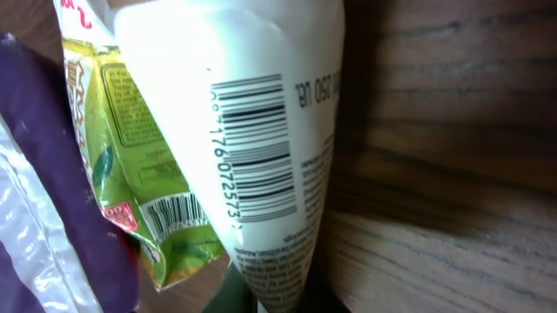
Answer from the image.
### Given the tube @ (261,103) and the point at (151,157), return the one closer to the camera.
tube @ (261,103)

### What's the distance from my viewpoint to the point at (41,176)? In centimeters, please.
10.8

### Could you estimate how much farther the point at (157,279) is from the camera than the point at (481,62)? In centimeters, please.
6.4

### does the point at (70,248) sit further than 6 centimeters away from the lens
yes

### I want to know how far the tube @ (261,103) is from the point at (151,157). In centimeters, please.
6.9

